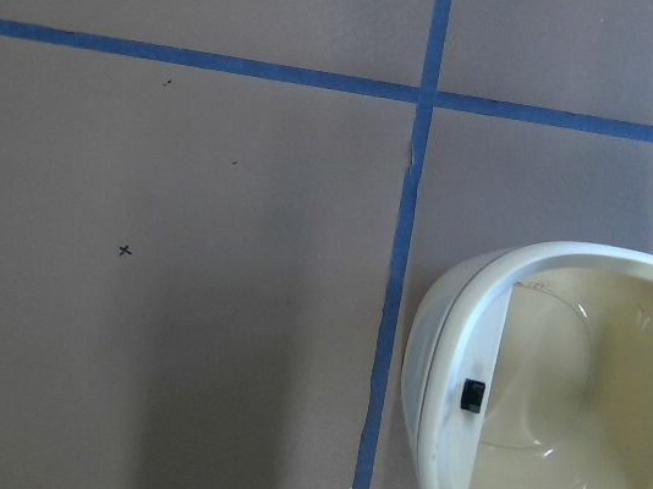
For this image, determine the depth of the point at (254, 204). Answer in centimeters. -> Approximately 35.2 cm.
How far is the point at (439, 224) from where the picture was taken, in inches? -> Approximately 13.7 in.
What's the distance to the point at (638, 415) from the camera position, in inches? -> Approximately 11.8 in.
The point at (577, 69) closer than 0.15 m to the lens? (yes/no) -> No.
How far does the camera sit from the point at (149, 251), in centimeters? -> Approximately 35.4 cm.
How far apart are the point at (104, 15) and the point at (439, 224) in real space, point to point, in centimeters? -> Approximately 24.7 cm.
